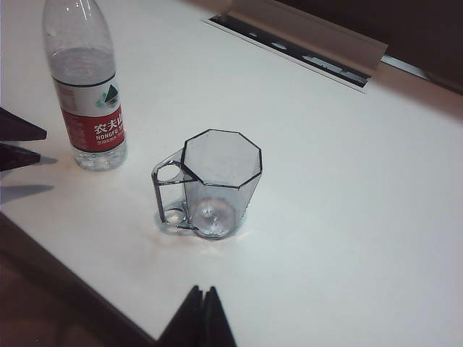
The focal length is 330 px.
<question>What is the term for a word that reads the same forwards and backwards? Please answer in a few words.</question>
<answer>A palindrome</answer>
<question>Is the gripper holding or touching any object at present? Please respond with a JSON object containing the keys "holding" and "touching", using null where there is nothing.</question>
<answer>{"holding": null, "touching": null}</answer>
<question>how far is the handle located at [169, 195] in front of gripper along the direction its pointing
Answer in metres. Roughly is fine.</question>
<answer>0.27 m</answer>
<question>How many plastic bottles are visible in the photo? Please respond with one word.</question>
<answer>One</answer>
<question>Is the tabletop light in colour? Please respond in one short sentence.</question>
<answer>Yes, the tabletop is light in colour.</answer>
